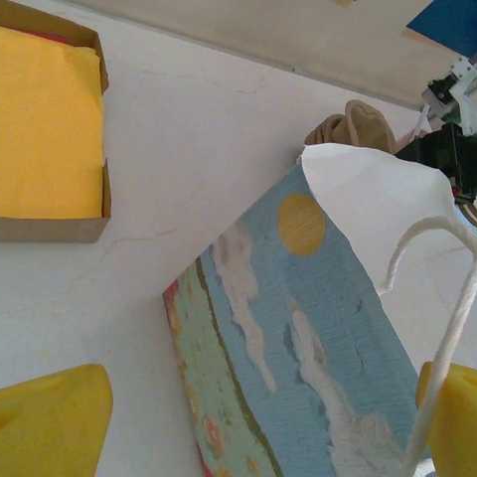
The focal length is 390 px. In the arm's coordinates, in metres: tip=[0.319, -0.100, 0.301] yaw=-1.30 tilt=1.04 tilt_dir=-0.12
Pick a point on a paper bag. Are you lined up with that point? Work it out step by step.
Paper bag: at (286, 318)
Where the gripper would land if lowered vertically: (69, 420)
Error right in the picture ≈ 0.073 m
Error up in the picture ≈ 0.047 m
Picture right, in the arm's axes = (cos(yaw), sin(yaw)) = (cos(-1.30), sin(-1.30)) = (0.267, -0.964)
Picture up, in the arm's axes = (-sin(yaw), cos(yaw)) = (0.964, 0.267)
Move = error right × picture right + error up × picture up = 0.073 × (0.267, -0.964) + 0.047 × (0.964, 0.267) = (0.065, -0.058) m
Target = tip + move = (0.319, -0.100) + (0.065, -0.058) = (0.384, -0.158) m
Length of the move = √(0.065² + (-0.058)²) = 0.087 m
Lined up (within 0.02 m)? 0.087 ≥ 0.02, so no
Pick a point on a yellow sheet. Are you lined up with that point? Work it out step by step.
Yellow sheet: at (8, 119)
Where the gripper would land if lowered vertically: (69, 420)
Error right in the picture ≈ -0.104 m
Error up in the picture ≈ 0.236 m
Picture right, in the arm's axes = (cos(yaw), sin(yaw)) = (cos(-1.30), sin(-1.30)) = (0.267, -0.964)
Picture up, in the arm's axes = (-sin(yaw), cos(yaw)) = (0.964, 0.267)
Move = error right × picture right + error up × picture up = -0.104 × (0.267, -0.964) + 0.236 × (0.964, 0.267) = (0.200, 0.163) m
Target = tip + move = (0.319, -0.100) + (0.200, 0.163) = (0.519, 0.063) m
Length of the move = √(0.200² + 0.163²) = 0.258 m
Lined up (within 0.02 m)? 0.258 ≥ 0.02, so no
